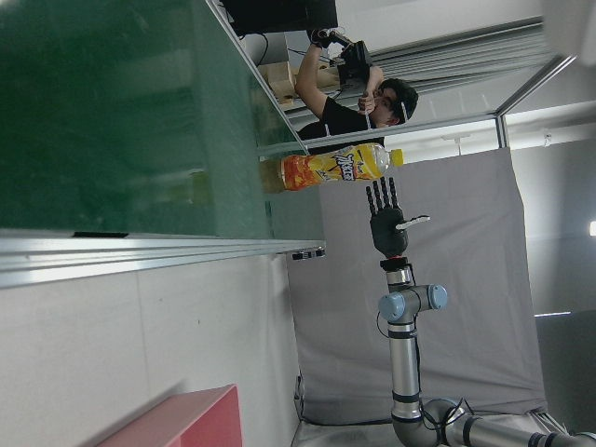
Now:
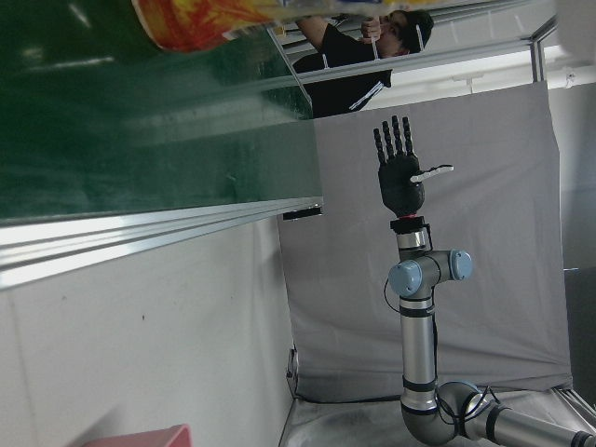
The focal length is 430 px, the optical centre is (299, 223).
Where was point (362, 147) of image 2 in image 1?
[358, 200]
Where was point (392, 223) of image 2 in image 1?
[381, 262]
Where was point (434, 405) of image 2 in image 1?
[418, 414]
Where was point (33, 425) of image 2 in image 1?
[147, 374]
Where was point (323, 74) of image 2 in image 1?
[325, 140]
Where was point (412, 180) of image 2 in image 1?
[397, 227]
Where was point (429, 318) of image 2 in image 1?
[412, 339]
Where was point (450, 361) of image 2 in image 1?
[437, 387]
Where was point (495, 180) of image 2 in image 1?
[471, 228]
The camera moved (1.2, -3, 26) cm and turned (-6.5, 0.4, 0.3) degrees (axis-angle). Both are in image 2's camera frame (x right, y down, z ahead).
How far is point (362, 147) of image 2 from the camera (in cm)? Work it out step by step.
Match in image 1: (358, 200)
Lens distortion: small
With the camera's turn undone = (358, 200) rotated by (6.5, -0.4, -0.3) degrees = (355, 150)
Parallax in x = 355 - 362 = -7 px, too small to triangulate
Estimated depth: about 144.7 cm
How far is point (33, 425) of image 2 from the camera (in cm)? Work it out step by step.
Match in image 1: (147, 374)
Lens distortion: small
With the camera's turn undone = (147, 374) rotated by (6.5, -0.4, -0.3) degrees = (149, 322)
Parallax in x = 149 - 33 = 116 px
Pixels from centre = 149 - 299 = -150 px
Depth = (focal length * move right - pixels from centre * move ahead) / parallax = (430 * 1.2 - (-150) * 26) / 116 = (516 - (-3900)) / 116 = 4416 / 116 = 38.1 cm
